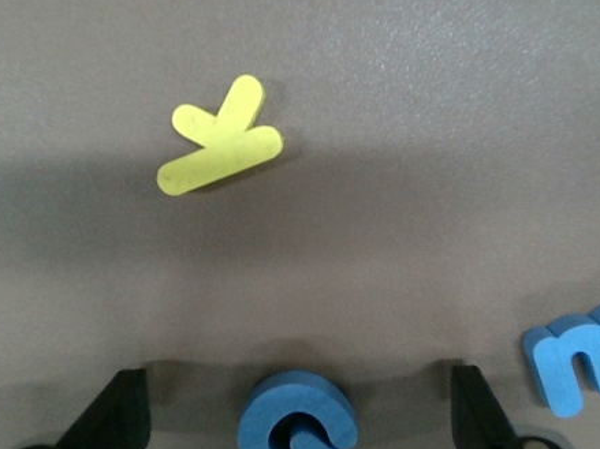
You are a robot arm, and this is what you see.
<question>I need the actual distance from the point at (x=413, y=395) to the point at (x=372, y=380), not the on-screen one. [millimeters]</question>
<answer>12 mm</answer>
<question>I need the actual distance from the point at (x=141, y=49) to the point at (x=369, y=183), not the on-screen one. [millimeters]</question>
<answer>69 mm</answer>
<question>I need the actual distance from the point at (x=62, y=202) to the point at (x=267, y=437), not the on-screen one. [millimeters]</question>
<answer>84 mm</answer>
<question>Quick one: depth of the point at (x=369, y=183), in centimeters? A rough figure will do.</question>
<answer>14 cm</answer>
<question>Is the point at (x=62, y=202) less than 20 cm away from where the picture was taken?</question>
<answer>yes</answer>
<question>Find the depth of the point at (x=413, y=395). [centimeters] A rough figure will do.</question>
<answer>15 cm</answer>
